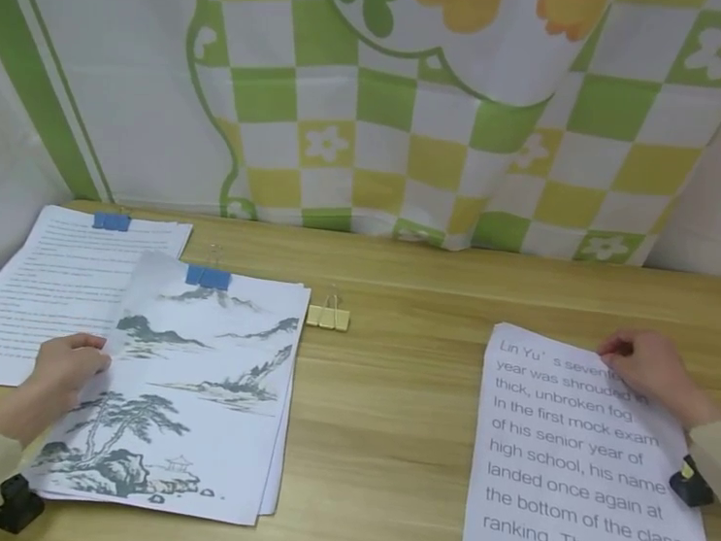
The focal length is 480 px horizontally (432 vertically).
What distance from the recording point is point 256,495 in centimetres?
41.8

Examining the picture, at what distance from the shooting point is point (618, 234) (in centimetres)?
65.6

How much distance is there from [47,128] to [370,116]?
1.431ft

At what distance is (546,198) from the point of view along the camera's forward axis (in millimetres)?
638

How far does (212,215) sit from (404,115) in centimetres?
31.8

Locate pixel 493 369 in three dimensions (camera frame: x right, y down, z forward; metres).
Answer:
(0.149, 0.125, 0.544)

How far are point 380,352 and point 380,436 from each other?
0.110 metres

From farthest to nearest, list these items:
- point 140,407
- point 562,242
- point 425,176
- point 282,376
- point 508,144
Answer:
point 562,242 > point 425,176 > point 508,144 > point 282,376 > point 140,407

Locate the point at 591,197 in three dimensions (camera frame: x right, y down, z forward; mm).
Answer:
(289, -101, 618)

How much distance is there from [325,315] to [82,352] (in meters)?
0.264

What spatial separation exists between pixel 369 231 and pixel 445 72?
0.265 m

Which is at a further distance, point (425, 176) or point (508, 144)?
point (425, 176)

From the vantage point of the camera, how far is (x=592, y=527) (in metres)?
0.433

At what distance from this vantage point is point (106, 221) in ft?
2.179

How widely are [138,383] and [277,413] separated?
0.488 ft

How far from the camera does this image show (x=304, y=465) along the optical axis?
1.487 ft

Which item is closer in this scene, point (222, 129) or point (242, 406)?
point (242, 406)

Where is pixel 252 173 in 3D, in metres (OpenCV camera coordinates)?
(-0.150, -0.149, 0.655)

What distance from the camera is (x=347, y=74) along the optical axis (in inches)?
22.07

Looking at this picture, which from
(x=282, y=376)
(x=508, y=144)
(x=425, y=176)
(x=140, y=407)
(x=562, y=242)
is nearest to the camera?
(x=140, y=407)

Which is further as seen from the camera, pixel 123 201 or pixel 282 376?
pixel 123 201

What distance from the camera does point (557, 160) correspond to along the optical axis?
0.602 metres

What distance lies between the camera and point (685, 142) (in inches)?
21.49
